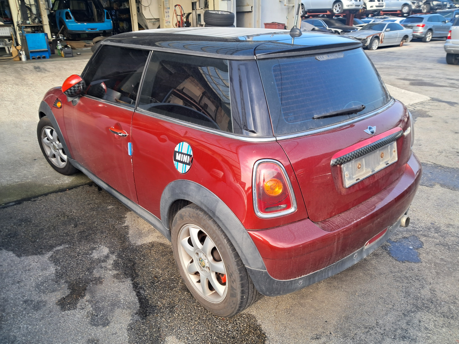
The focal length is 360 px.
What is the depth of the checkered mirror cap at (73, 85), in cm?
260.8
